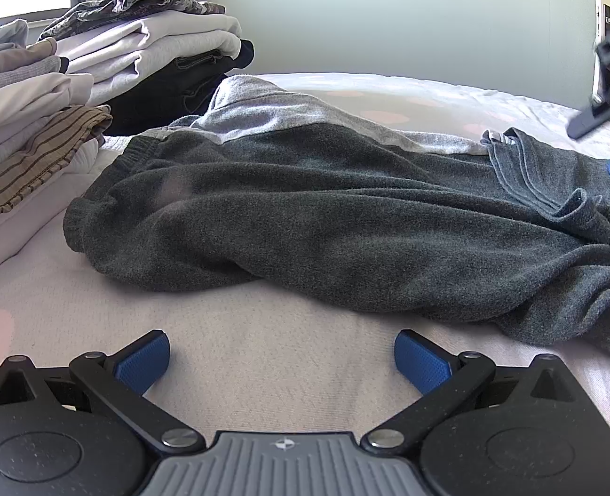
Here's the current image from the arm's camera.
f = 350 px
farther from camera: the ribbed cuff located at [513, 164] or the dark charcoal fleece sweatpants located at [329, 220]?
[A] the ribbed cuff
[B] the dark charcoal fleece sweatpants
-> A
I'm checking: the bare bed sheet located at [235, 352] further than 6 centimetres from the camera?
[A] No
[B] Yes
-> B
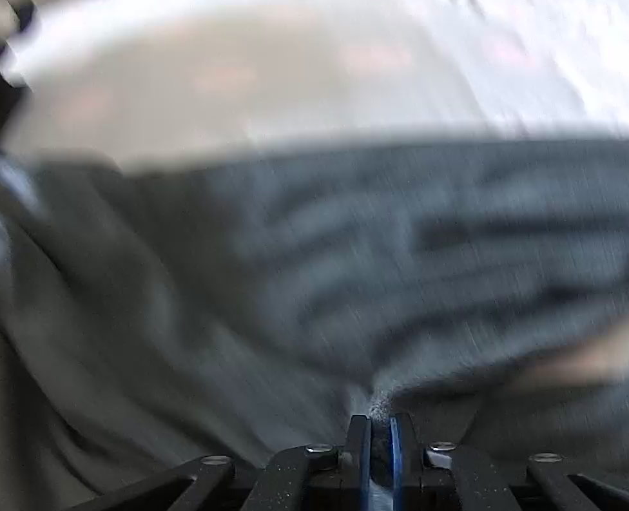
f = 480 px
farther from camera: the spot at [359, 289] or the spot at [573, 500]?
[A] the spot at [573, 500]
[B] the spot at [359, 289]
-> B
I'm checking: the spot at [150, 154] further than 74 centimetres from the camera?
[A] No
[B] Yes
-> A
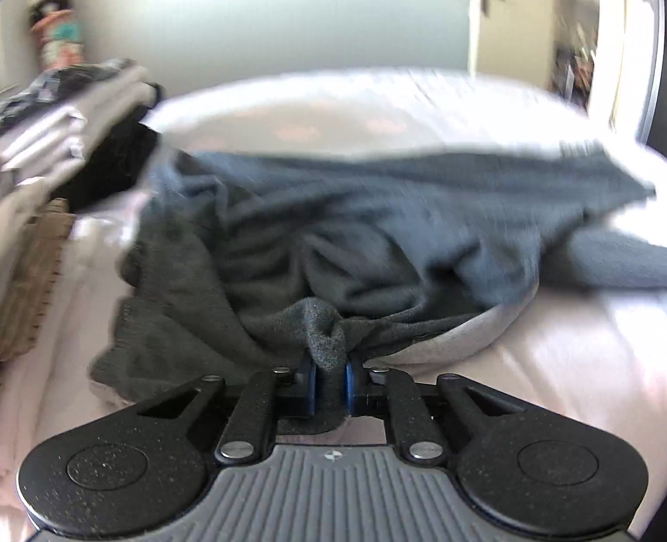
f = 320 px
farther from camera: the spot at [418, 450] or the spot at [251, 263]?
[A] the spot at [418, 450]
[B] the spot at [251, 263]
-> B
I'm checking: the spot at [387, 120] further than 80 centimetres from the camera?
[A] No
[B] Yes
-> A
